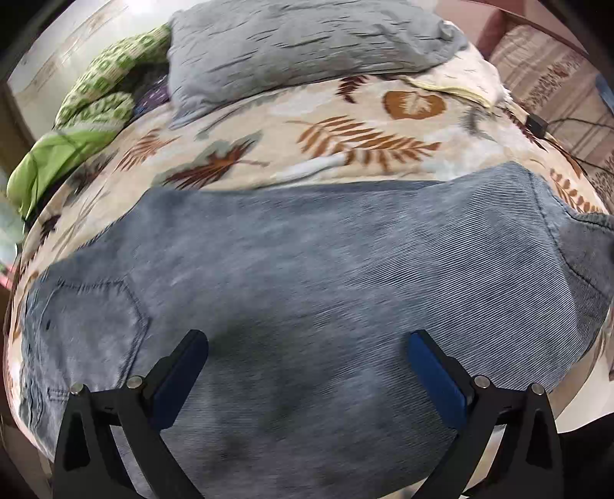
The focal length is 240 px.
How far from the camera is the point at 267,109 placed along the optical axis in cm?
31.1

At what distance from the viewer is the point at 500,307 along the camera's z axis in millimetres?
102

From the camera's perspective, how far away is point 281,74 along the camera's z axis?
32.6 centimetres

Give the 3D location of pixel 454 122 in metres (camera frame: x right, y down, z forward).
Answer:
(0.212, -0.203, 0.242)

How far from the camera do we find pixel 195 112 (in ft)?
1.13

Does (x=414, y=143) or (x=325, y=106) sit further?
(x=325, y=106)

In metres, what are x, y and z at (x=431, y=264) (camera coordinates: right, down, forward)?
(0.072, 0.000, 0.122)

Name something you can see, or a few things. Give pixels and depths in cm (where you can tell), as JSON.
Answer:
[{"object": "green patterned cloth", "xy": [104, 92]}, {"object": "pants", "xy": [326, 288], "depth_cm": 12.9}, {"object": "grey quilt", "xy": [307, 42]}, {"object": "leaf-print blanket", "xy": [345, 127], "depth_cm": 25.5}]

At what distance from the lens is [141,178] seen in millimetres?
259

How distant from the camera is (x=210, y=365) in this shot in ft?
0.36

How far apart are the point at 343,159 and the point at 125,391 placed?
223 mm

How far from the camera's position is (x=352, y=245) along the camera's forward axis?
5.72 inches

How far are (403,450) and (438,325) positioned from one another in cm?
6.7

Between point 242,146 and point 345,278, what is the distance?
21.6cm

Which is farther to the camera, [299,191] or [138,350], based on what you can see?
[299,191]

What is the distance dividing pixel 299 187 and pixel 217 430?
175mm

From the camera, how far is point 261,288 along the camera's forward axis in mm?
134

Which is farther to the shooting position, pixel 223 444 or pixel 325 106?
pixel 325 106
